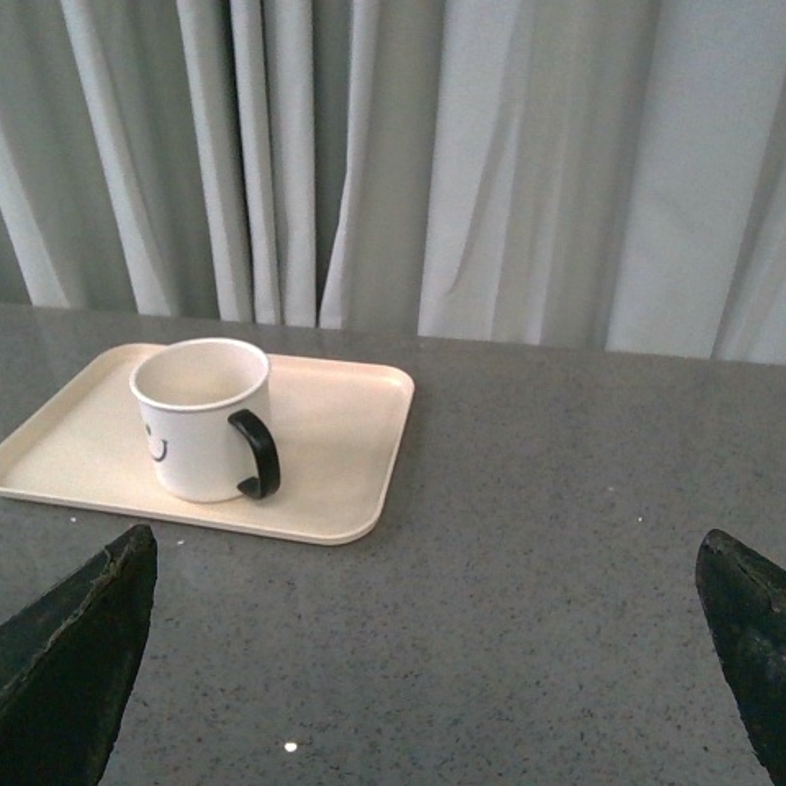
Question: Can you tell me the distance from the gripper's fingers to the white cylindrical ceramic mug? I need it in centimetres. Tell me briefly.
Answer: The fingertips are 34 centimetres from the white cylindrical ceramic mug.

